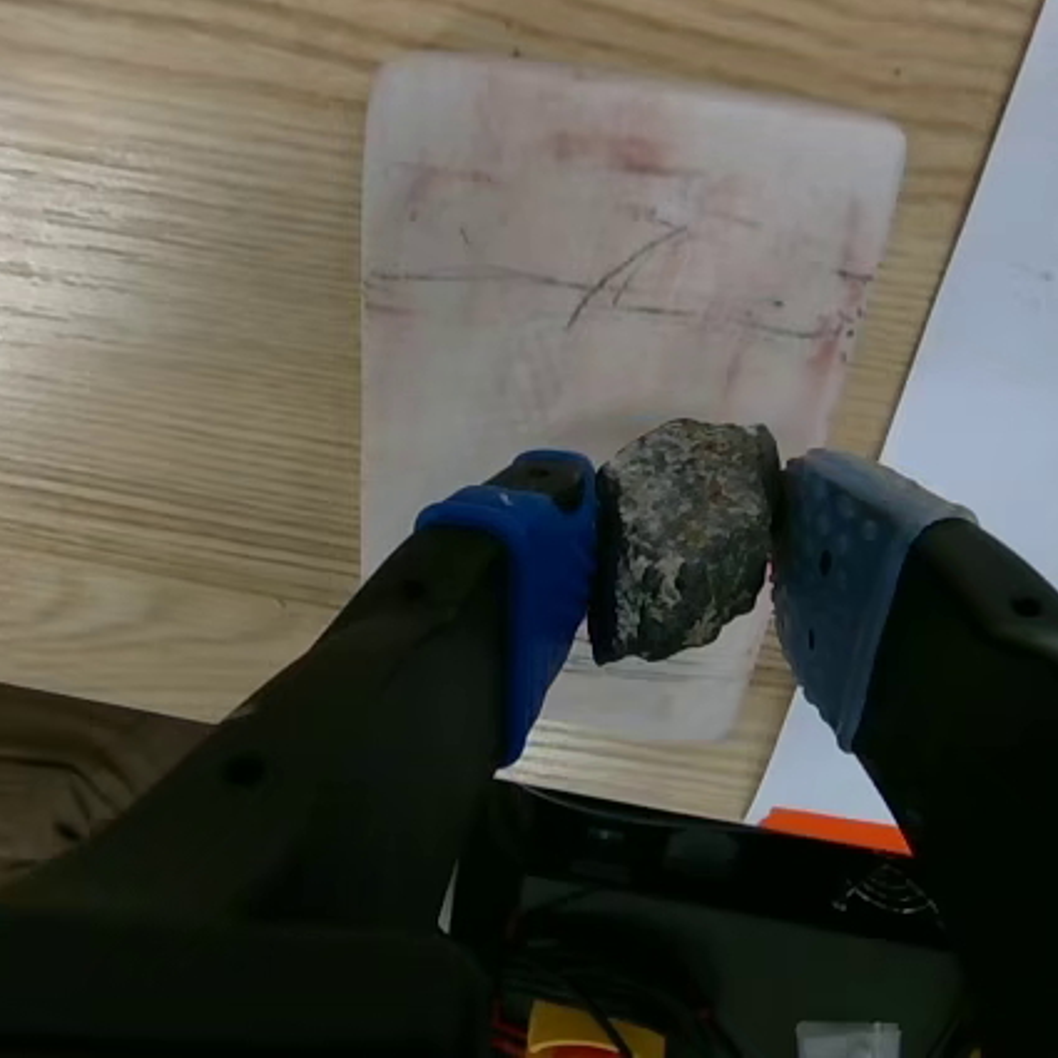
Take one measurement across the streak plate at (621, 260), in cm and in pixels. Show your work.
True size: about 5.9 cm
Edge pixels: (364, 313), (865, 313)
Size in the image = 865 - 364 = 501 px
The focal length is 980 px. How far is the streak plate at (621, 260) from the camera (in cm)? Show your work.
Depth = focal length * true size / size in the image = 980 * 5.9 / 501 = 11.5 cm
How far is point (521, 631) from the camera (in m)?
0.12
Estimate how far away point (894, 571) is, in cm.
11.0
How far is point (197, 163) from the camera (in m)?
0.12
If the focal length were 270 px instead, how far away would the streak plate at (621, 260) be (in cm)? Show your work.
Depth = focal length * true size / size in the image = 270 * 5.9 / 501 = 3.2 cm
